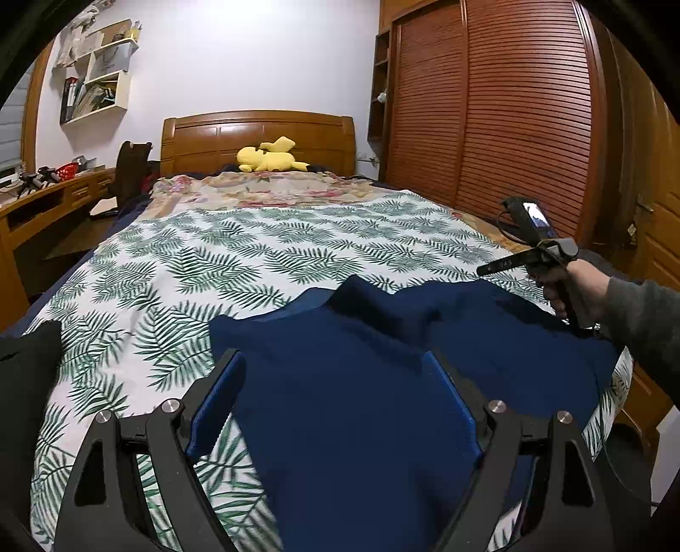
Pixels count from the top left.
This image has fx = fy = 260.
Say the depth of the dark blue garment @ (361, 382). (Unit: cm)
~25.2 cm
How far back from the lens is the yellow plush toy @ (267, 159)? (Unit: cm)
~150.5 cm
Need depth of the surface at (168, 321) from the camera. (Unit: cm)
~32.2 cm
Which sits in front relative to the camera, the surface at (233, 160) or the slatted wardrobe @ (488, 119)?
the slatted wardrobe @ (488, 119)
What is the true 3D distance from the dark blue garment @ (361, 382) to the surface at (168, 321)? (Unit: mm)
~278 mm
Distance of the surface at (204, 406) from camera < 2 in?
no
